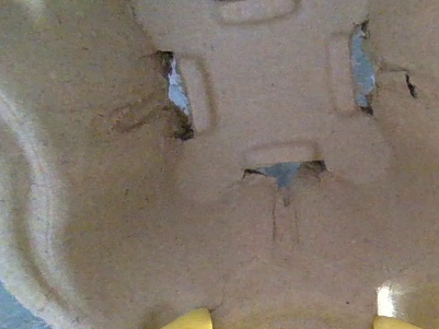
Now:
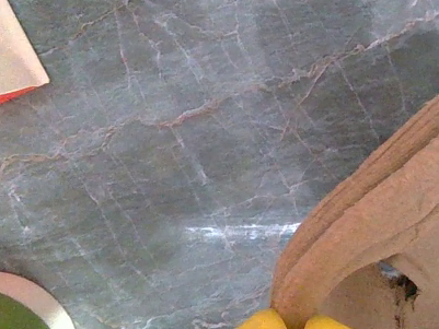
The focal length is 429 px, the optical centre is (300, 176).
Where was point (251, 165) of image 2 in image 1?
out of view
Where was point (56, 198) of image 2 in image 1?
out of view
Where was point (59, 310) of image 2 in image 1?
out of view
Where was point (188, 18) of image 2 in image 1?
hidden
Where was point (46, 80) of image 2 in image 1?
out of view
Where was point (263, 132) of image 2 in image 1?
hidden
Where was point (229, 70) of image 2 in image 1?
hidden
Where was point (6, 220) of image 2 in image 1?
out of view
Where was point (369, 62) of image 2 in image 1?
hidden
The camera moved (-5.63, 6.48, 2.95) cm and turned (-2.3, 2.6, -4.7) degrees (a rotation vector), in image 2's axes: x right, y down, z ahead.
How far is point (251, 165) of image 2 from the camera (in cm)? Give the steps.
In image 1: out of view, so can't triangulate
Estimated depth ~ 15.7 cm
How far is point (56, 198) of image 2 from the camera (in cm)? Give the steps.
In image 1: out of view, so can't triangulate
Estimated depth ~ 16.7 cm
